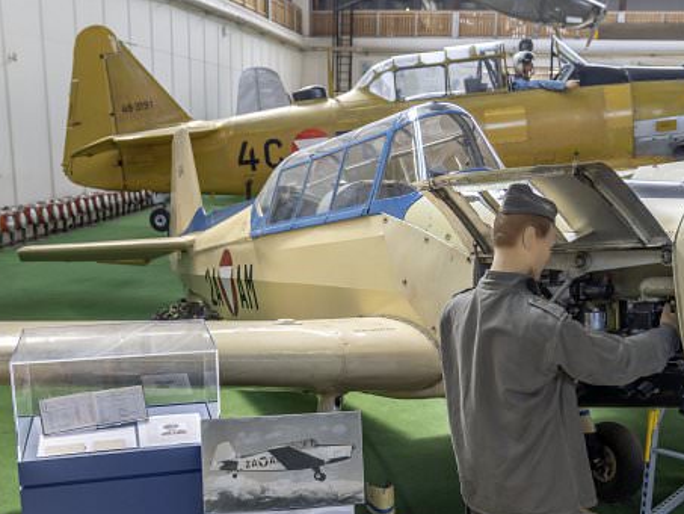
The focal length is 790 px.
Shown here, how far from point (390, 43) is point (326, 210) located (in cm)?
2670

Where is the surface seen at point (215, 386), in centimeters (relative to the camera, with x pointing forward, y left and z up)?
(304, 49, -50)

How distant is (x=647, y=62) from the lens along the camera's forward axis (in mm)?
28401

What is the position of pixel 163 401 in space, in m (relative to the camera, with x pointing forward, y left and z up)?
(3.11, 0.70, -0.57)

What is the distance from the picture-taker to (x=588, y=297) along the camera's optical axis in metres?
3.58

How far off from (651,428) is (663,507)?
1.55 ft

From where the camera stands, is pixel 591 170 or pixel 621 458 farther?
pixel 621 458

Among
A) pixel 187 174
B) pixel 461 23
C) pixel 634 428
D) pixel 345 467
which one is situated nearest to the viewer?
pixel 345 467

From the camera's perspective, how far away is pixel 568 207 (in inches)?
139

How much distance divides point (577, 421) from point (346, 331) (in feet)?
5.71

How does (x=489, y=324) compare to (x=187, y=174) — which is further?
(x=187, y=174)

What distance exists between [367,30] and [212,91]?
1012 cm

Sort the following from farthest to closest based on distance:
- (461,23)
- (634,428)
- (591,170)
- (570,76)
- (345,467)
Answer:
(461,23) → (570,76) → (634,428) → (591,170) → (345,467)

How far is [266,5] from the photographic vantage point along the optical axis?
92.7 ft

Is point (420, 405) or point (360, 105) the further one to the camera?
point (360, 105)

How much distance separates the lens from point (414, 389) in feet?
13.7

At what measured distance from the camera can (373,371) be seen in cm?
398

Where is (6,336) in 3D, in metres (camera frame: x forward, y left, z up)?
(3.84, 1.61, -0.39)

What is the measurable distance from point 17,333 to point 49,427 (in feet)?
4.19

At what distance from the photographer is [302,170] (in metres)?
5.52

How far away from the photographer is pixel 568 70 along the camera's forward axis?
1046cm

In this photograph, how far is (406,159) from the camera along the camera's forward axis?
4764mm

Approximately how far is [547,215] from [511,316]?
35cm
